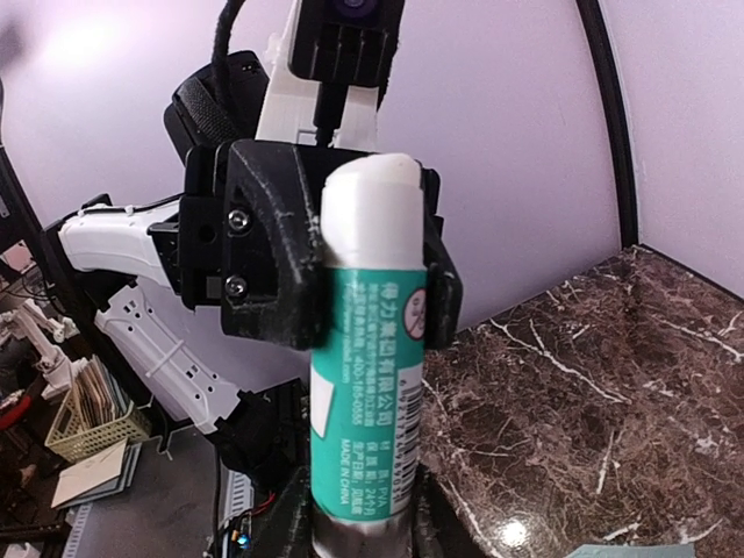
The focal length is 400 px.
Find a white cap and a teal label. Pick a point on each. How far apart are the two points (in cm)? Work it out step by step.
White cap: at (373, 194), depth: about 6.8 cm
Teal label: at (365, 380), depth: about 6.8 cm
Difference across the image: about 3.2 cm
Depth difference = 6.8 - 6.8 = 0.0 cm
Total distance = sqrt(difference across the image^2 + depth difference^2) = sqrt(3.2^2 + 0.0^2) = 3.2 cm
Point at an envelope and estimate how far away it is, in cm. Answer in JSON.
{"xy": [101, 467], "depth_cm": 60.7}
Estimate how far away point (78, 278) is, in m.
0.35
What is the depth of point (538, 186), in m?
0.63
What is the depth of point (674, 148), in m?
0.49
